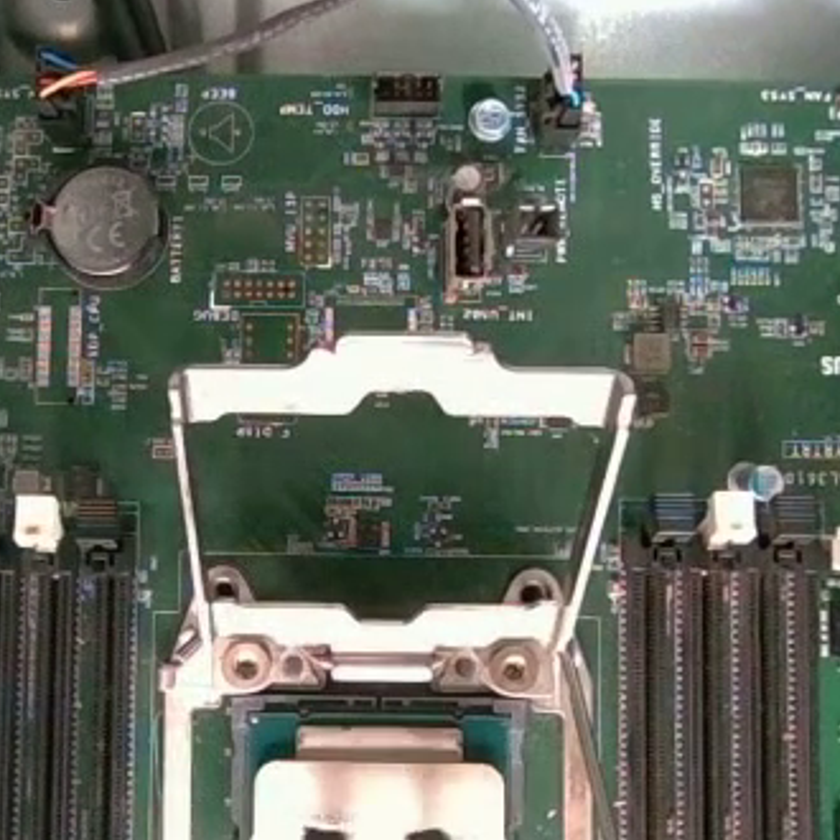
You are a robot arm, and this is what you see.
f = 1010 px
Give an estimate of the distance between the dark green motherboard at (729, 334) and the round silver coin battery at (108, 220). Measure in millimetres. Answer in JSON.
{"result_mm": 115}

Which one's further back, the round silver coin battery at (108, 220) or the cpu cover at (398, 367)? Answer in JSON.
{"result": "round silver coin battery"}

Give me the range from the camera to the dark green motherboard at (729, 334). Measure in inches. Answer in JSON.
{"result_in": 7.3}

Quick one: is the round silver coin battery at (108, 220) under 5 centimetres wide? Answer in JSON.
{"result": true}

